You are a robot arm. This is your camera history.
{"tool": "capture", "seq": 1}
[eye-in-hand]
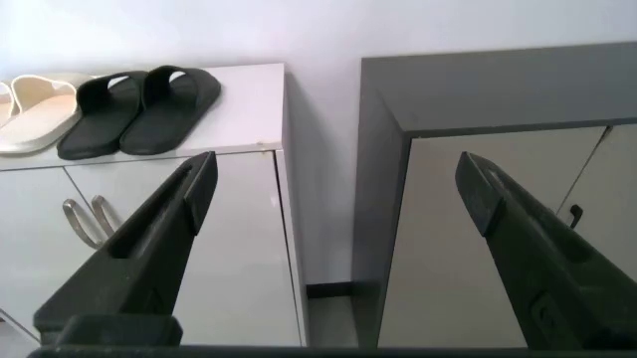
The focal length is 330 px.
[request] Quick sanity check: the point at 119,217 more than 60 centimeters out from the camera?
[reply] nope
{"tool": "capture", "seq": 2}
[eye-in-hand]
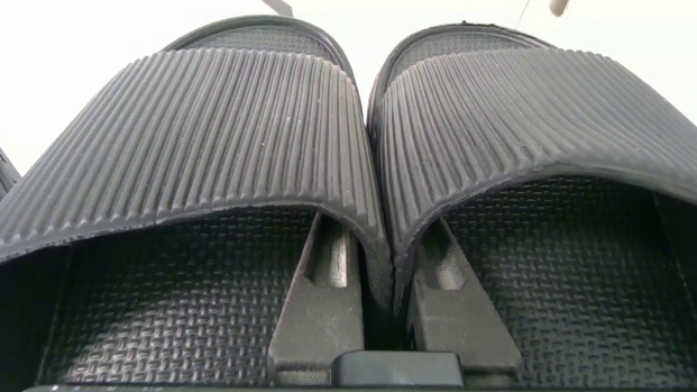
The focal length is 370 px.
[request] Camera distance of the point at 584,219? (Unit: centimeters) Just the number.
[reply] 10.2
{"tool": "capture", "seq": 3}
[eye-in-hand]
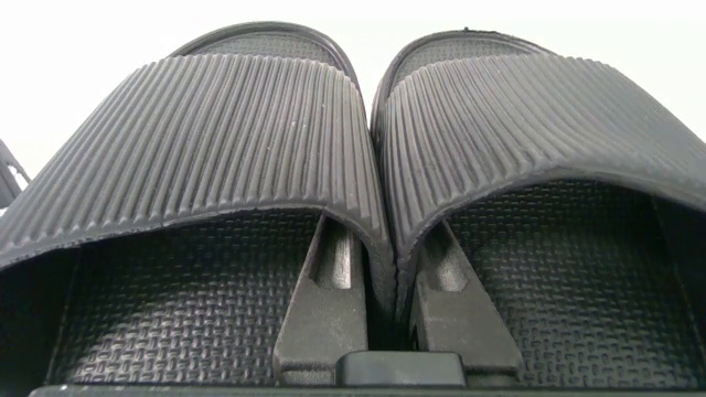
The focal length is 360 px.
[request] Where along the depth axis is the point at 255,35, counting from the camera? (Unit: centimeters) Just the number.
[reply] 16.2
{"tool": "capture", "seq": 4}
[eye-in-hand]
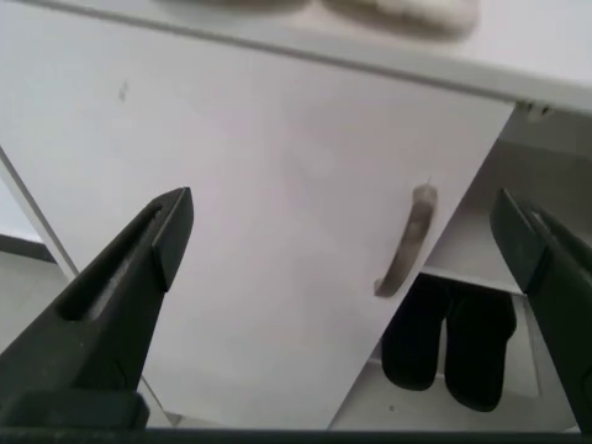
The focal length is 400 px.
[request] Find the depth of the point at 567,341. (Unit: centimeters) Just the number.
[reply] 8.5
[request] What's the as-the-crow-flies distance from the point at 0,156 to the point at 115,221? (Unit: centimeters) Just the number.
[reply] 10.1
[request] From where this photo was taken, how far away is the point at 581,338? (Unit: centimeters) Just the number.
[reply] 8.0
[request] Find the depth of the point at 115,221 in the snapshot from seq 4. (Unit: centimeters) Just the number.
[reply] 37.8
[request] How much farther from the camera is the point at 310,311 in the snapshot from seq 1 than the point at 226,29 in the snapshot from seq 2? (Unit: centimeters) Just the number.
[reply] 76.4
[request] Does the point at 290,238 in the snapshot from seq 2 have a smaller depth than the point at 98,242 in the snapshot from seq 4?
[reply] yep
